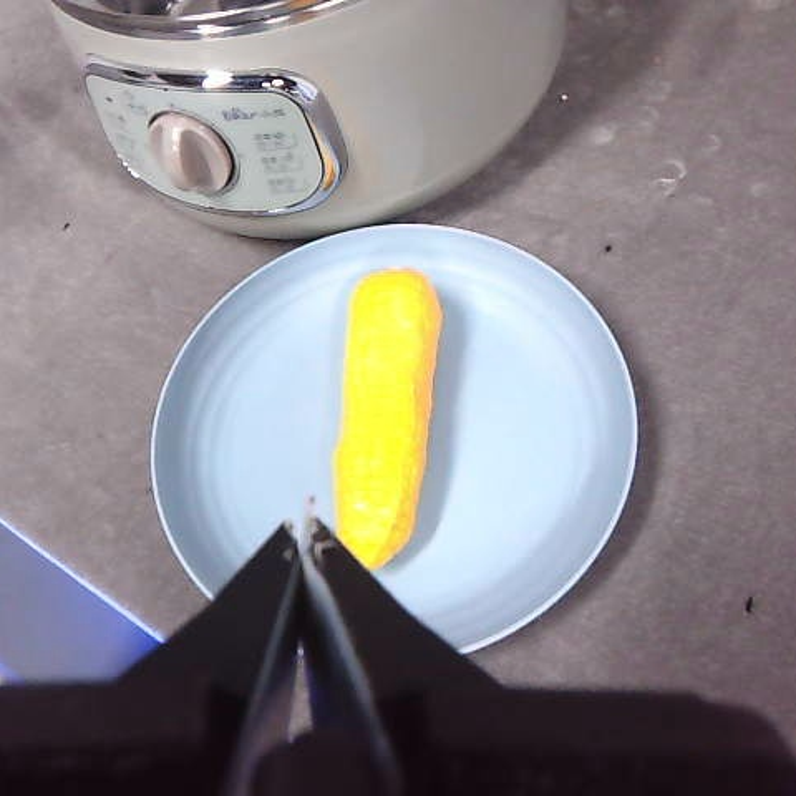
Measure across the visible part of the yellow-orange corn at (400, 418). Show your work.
Physical size ≈ 3.8 cm
Edges: (341, 413), (432, 422)
Size in the image = √((432 − 341)² + (422 − 413)²) = 91 px
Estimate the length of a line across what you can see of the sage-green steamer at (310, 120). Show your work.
Physical size ≈ 19.9 cm
Edges: (100, 120), (526, 120)
Size in the image = 526 − 100 = 426 px
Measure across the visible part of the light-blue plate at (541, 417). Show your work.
Physical size ≈ 20.0 cm
Edges: (166, 377), (633, 477)
Size in the image = √((633 − 166)² + (477 − 377)²) = 478 px
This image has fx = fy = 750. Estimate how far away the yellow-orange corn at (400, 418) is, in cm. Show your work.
Distance from the camera = focal length × physical size / size in the image = 750 × 3.8 / 91 = 31.3 cm
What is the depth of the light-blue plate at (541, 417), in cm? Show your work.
Distance from the camera = focal length × physical size / size in the image = 750 × 20.0 / 478 = 31.4 cm
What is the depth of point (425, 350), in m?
0.315
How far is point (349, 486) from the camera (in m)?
0.287
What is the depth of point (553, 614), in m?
0.281
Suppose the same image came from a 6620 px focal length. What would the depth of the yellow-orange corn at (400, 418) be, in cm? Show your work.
Distance from the camera = focal length × physical size / size in the image = 6620 × 3.8 / 91 = 276.4 cm
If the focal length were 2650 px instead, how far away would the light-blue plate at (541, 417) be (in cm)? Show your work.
Distance from the camera = focal length × physical size / size in the image = 2650 × 20.0 / 478 = 110.9 cm
